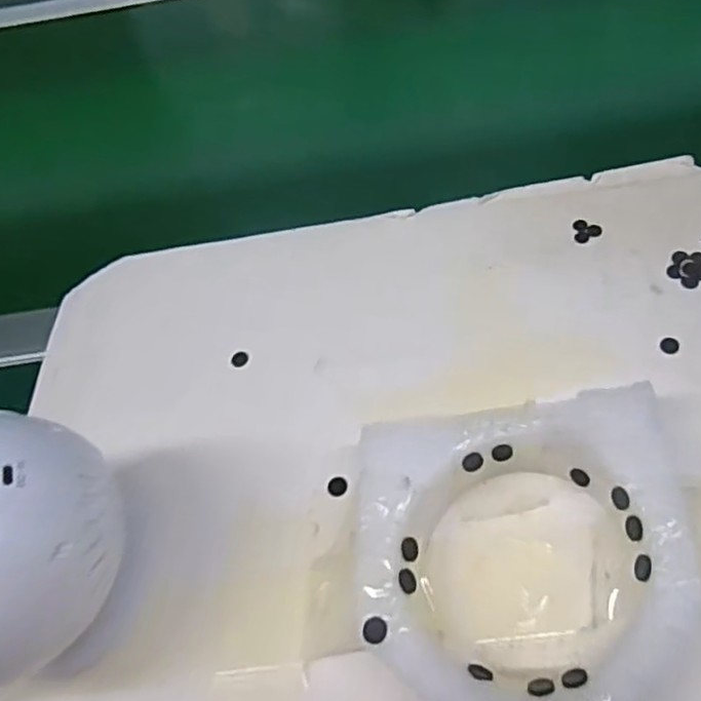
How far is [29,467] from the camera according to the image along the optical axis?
29.6 centimetres

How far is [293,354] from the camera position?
1.375 feet

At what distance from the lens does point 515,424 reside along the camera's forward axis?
0.320 metres

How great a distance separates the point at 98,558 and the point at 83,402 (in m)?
0.143

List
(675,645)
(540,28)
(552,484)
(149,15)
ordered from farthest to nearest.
(540,28), (149,15), (552,484), (675,645)

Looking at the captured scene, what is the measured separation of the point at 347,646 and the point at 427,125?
111.4cm

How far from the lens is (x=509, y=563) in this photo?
0.323m

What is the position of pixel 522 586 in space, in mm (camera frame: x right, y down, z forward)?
(81, 108, 317)

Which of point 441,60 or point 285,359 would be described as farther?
point 441,60

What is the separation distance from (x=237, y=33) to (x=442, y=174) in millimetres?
469

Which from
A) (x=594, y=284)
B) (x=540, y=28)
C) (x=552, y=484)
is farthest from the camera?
(x=540, y=28)

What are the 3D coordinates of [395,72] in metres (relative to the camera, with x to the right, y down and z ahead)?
(0.083, -0.525, 1.192)

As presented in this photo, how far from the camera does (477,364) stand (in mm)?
378

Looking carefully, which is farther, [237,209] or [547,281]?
[237,209]

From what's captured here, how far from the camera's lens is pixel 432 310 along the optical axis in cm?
40.4

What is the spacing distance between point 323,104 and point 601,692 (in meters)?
1.146

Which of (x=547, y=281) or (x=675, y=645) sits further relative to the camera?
(x=547, y=281)

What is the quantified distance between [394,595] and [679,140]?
1.206m

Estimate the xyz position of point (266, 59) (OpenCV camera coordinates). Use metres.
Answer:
(-0.149, -0.518, 1.148)

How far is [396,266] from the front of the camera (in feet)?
1.398

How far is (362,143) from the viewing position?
1284 mm

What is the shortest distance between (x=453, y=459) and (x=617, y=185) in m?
0.225

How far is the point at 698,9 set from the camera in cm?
104.1
